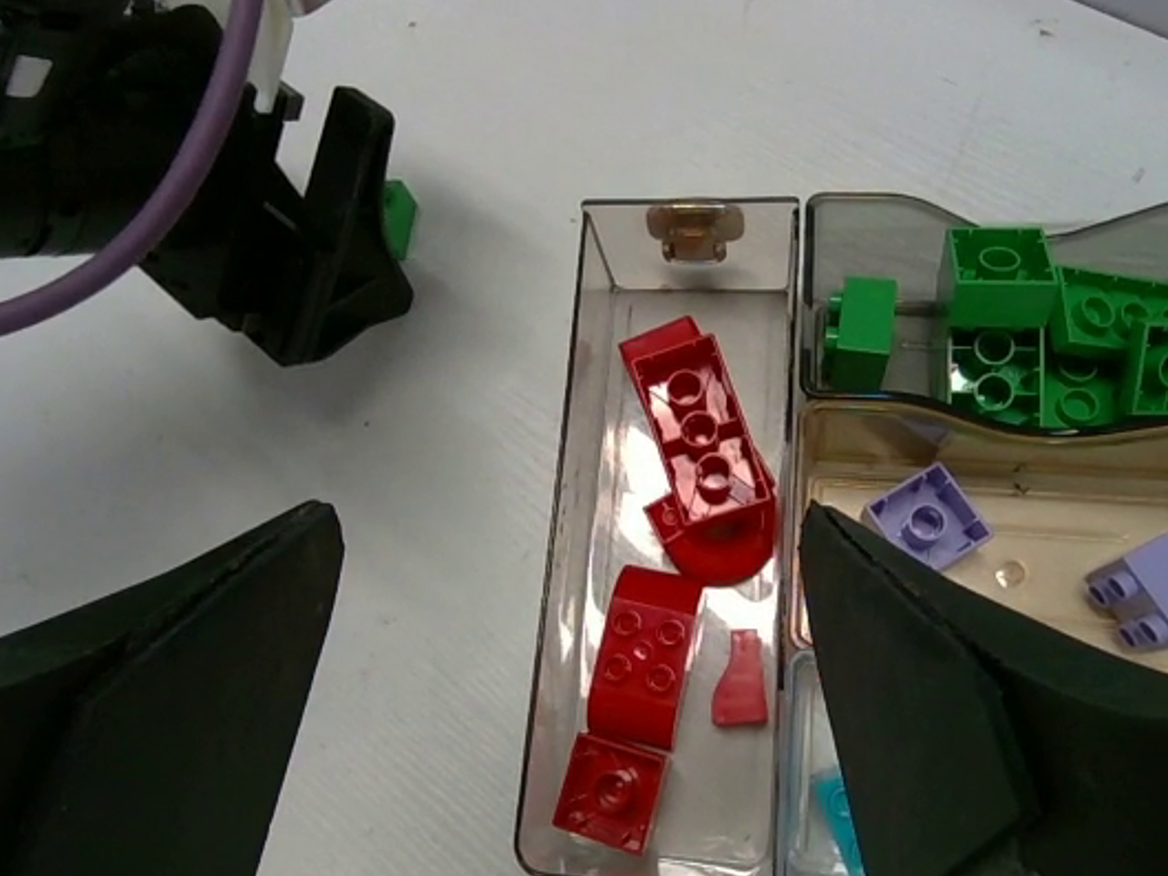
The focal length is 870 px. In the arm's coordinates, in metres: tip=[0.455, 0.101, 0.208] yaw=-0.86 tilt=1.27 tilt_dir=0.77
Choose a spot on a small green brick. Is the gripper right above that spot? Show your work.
Small green brick: at (999, 274)
Going straight down, the gripper lands at: (661, 651)
Error right in the picture ≈ 0.119 m
Error up in the picture ≈ 0.115 m
Picture right, in the arm's axes = (cos(yaw), sin(yaw)) = (cos(-0.86), sin(-0.86)) = (0.652, -0.758)
Picture up, in the arm's axes = (-sin(yaw), cos(yaw)) = (0.758, 0.652)
Move = error right × picture right + error up × picture up = 0.119 × (0.652, -0.758) + 0.115 × (0.758, 0.652) = (0.165, -0.015) m
New position = tip + move = (0.455, 0.101) + (0.165, -0.015) = (0.620, 0.086) m
Length of the move = √(0.165² + (-0.015)²) = 0.166 m
Lined up (within 0.02 m)? 0.166 ≥ 0.02, so no
